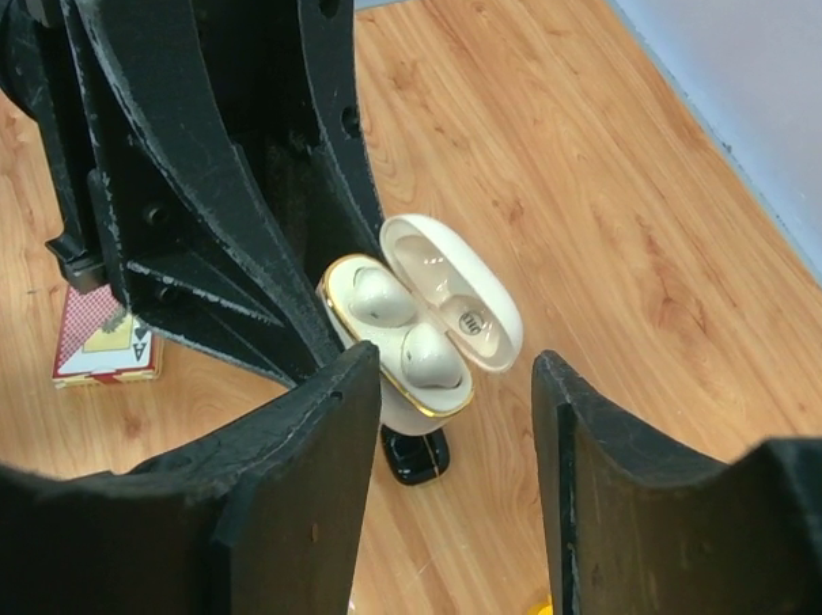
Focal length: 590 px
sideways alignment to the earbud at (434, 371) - 0.5 cm to the left
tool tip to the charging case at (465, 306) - 1.7 cm
